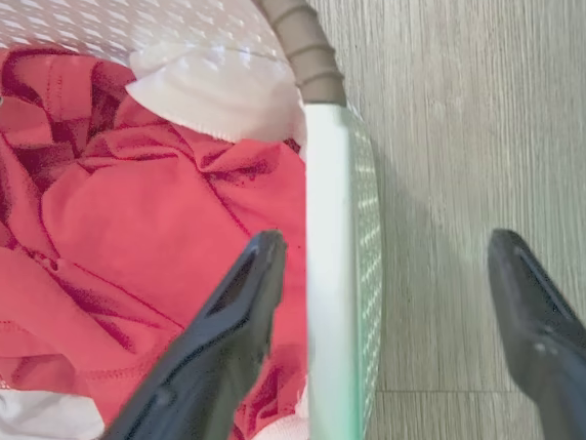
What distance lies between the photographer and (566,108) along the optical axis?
0.771 feet

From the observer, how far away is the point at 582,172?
236 millimetres

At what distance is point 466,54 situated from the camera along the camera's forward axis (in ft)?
0.81

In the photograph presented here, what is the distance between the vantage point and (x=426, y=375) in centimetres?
28.8

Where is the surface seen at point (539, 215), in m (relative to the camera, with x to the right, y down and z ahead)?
(0.128, -0.001, 0.248)

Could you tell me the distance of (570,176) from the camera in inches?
9.41

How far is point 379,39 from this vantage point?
0.26 metres

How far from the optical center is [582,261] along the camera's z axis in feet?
0.80

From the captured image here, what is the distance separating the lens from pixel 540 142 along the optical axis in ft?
0.79

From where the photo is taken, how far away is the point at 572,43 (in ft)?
0.75

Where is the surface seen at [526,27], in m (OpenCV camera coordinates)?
(0.119, -0.099, 0.236)
